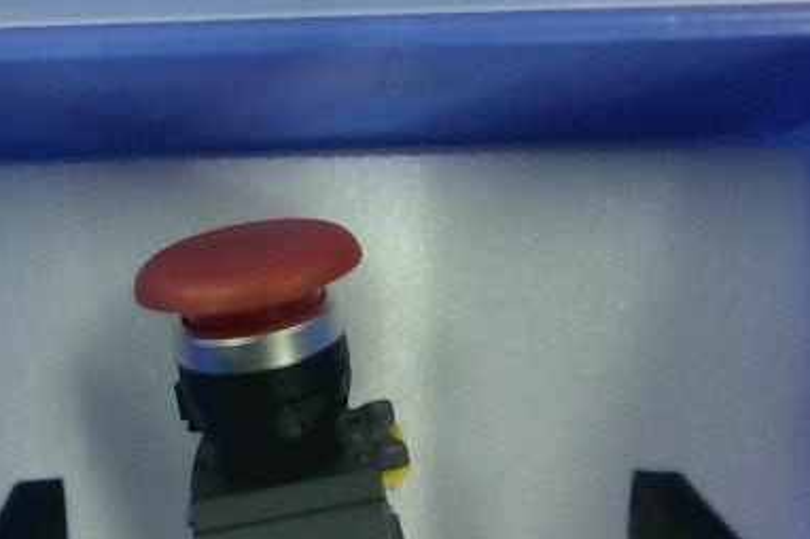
- left-right and up-down from the tool axis to the red cap: Left: 1.5 cm, up: 3.7 cm.
- fingertips to the blue bin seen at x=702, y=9: Right: 5.3 cm, up: 7.9 cm, back: 0.3 cm.
